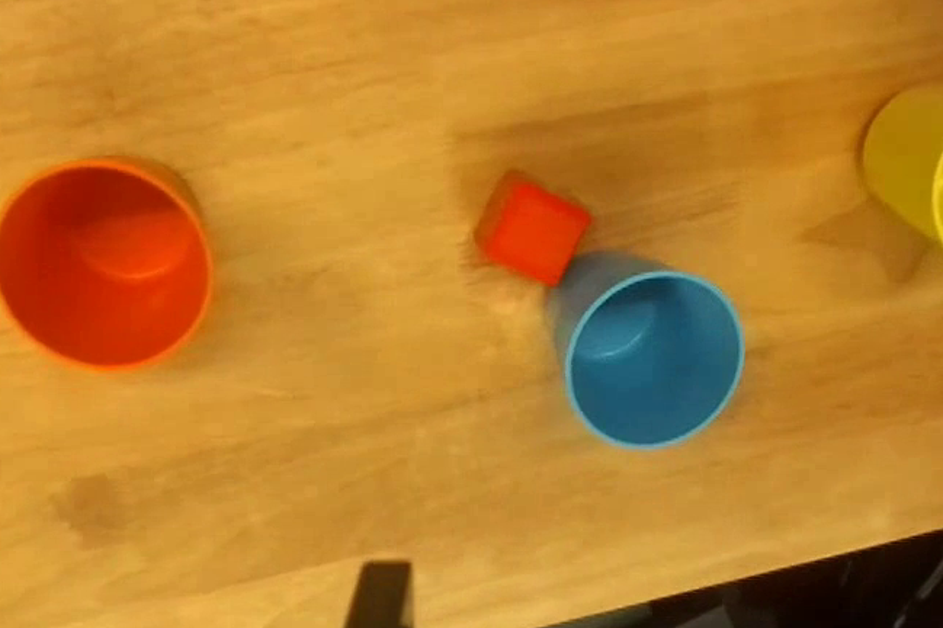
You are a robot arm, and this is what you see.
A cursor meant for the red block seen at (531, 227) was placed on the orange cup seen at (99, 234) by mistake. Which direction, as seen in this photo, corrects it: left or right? Right
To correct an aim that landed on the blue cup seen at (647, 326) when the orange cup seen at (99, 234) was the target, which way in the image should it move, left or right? Left
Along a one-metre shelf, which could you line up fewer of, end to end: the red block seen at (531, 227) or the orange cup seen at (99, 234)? The orange cup
